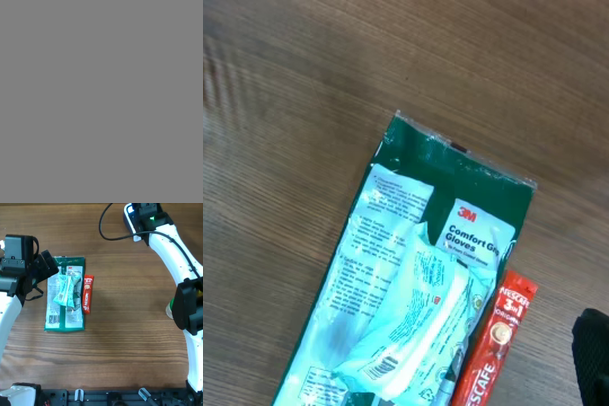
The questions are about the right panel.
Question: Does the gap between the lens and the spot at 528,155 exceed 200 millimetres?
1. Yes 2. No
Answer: 1.

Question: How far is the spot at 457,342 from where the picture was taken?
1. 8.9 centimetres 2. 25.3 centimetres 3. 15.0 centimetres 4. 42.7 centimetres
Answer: 2.

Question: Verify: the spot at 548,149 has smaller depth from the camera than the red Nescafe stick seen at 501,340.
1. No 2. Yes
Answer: 1.

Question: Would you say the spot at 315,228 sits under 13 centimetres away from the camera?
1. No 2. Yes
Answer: 1.

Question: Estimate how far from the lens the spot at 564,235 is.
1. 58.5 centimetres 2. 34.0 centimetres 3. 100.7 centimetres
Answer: 2.

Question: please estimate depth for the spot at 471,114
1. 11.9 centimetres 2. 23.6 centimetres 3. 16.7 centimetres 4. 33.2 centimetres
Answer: 4.

